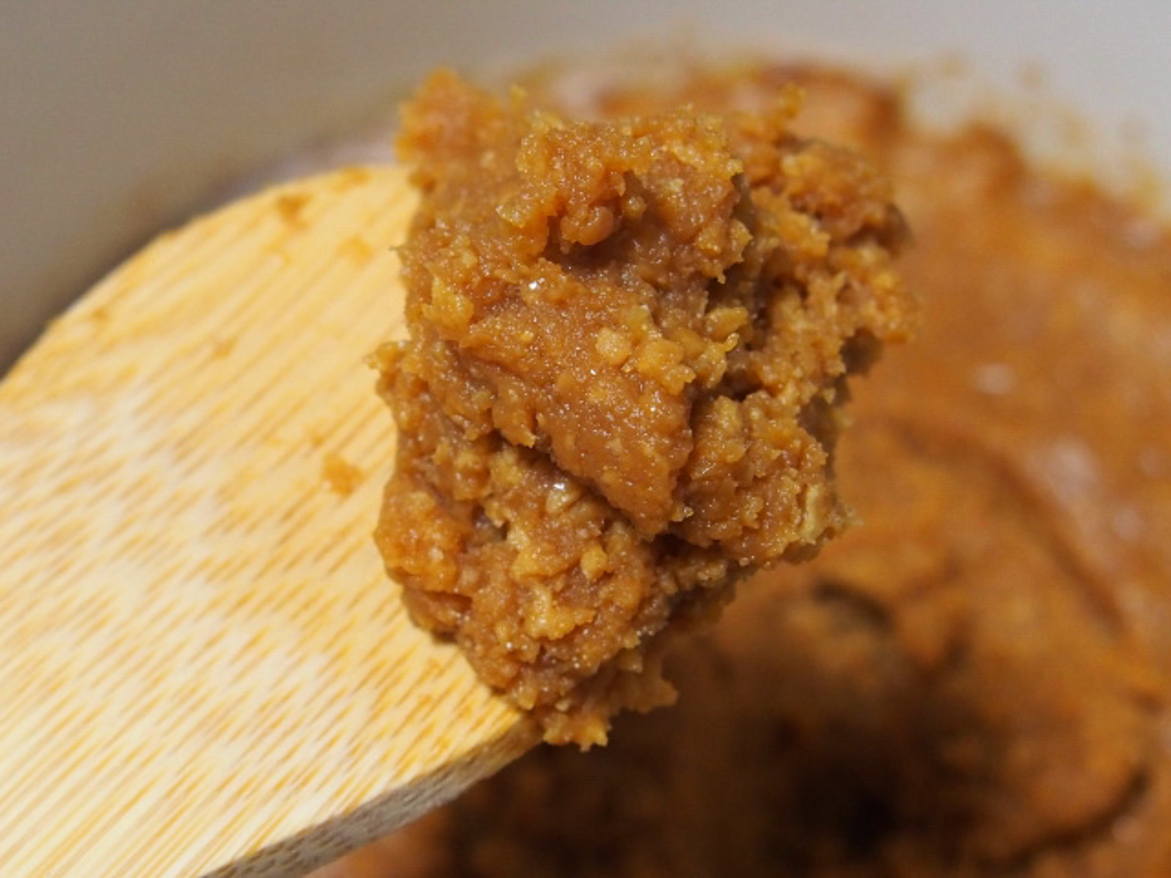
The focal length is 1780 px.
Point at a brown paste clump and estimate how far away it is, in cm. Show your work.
Location: (619, 381)
Endpoints: (515, 699), (707, 117)
Apparent size = sqrt((707 - 515)^2 + (699 - 117)^2) = 613 px
True size: about 4.6 cm
Depth = focal length * true size / apparent size = 1780 * 4.6 / 613 = 13.4 cm
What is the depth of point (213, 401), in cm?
15.5
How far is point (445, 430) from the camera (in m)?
0.138
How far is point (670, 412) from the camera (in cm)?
12.6
